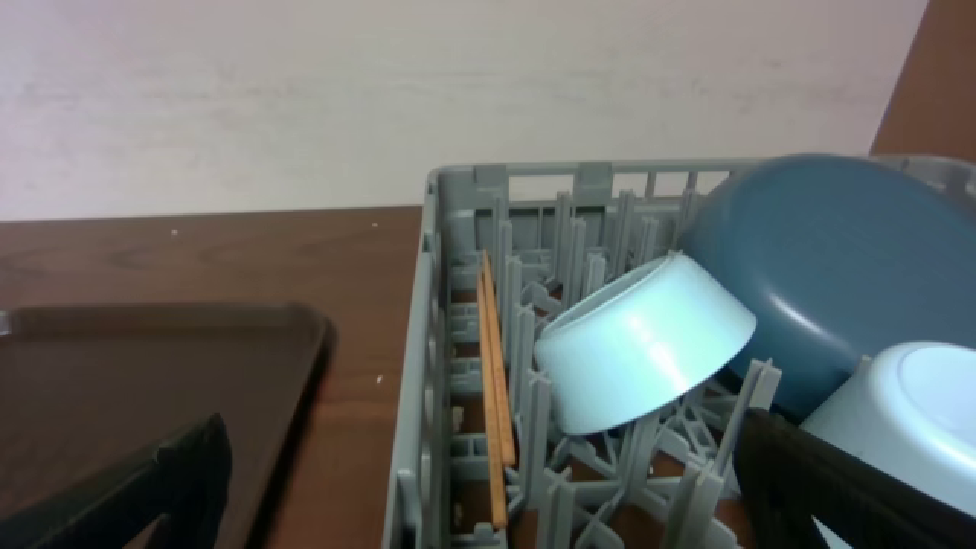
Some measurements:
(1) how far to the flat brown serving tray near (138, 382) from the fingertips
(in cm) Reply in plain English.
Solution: Right now, the flat brown serving tray near (138, 382) is 35.5cm from the gripper tips.
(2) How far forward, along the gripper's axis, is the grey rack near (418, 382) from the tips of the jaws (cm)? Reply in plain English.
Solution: Only counting the approach direction, the grey rack near (418, 382) is forward of the fingertip plane by 9.8cm.
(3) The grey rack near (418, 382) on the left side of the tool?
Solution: yes
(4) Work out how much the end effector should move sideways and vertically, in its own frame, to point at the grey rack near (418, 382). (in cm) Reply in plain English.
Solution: The alignment correction needed for the grey rack near (418, 382) in the tool frame is 2.8cm to the left and 5.7cm down.
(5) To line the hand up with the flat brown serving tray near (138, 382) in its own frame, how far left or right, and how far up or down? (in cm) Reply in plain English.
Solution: To line the gripper up with the flat brown serving tray near (138, 382) in its own frame, it should move 24.7cm to the left and 14.4cm down.
